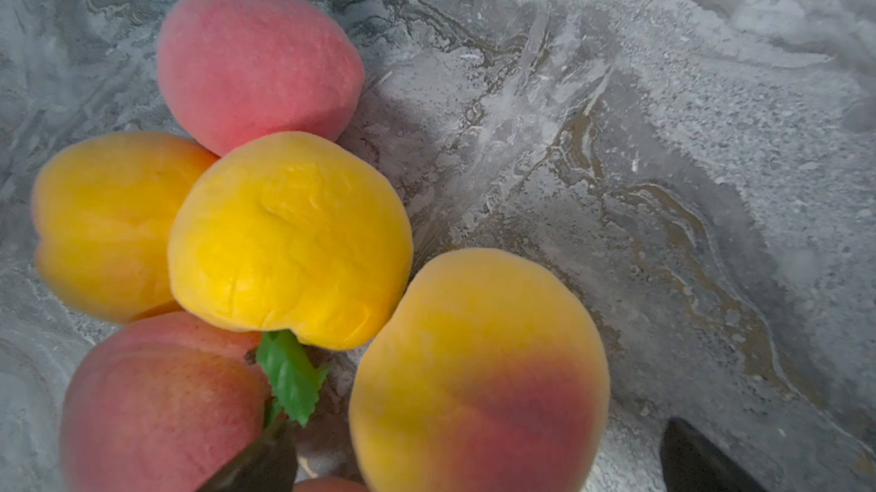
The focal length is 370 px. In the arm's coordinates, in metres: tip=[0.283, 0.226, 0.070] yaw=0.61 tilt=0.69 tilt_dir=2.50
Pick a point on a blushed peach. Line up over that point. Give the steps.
Blushed peach: pixel (478, 399)
Where the gripper would land: (484, 442)
Gap right in the picture ≈ 0.001 m
Gap up in the picture ≈ 0.012 m
Picture right, in the arm's axes = (cos(yaw), sin(yaw)) = (cos(0.61), sin(0.61)) = (0.820, 0.573)
Picture up, in the arm's axes = (-sin(yaw), cos(yaw)) = (-0.573, 0.820)
Move = gap right · picture right + gap up · picture up = 0.001 · (0.820, 0.573) + 0.012 · (-0.573, 0.820) = (-0.006, 0.010) m
New position = tip + move = (0.283, 0.226) + (-0.006, 0.010) = (0.277, 0.236) m
Length of the move = √((-0.006)² + 0.010²) = 0.012 m
Lined up already (within 0.02 m)? 0.012 < 0.02, so yes
